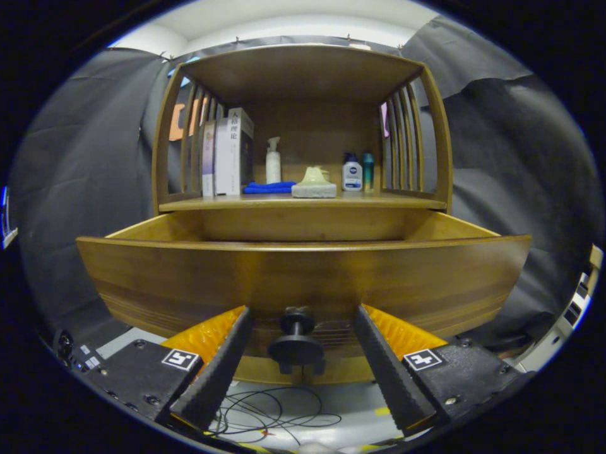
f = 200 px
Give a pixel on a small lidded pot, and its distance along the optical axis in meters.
No small lidded pot in view, so I can't say.
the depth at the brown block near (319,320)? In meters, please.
I don't see any brown block in this image.
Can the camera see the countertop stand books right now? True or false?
true
